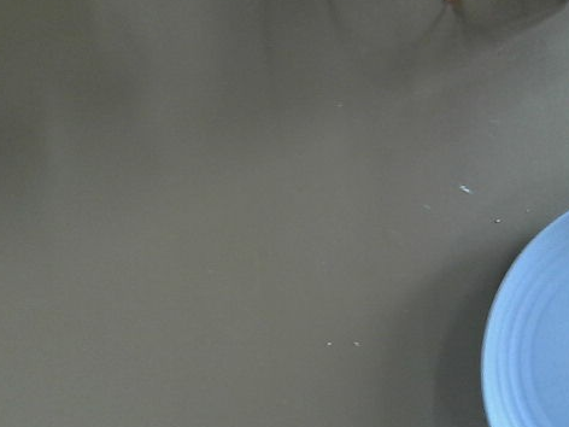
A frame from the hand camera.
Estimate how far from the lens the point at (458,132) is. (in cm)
37.0 cm
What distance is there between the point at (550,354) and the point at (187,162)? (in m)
0.267 m
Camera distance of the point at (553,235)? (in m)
0.350 m
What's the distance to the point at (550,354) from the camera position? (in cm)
35.8 cm
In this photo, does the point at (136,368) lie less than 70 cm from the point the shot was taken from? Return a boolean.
true
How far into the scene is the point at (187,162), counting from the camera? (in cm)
35.9 cm
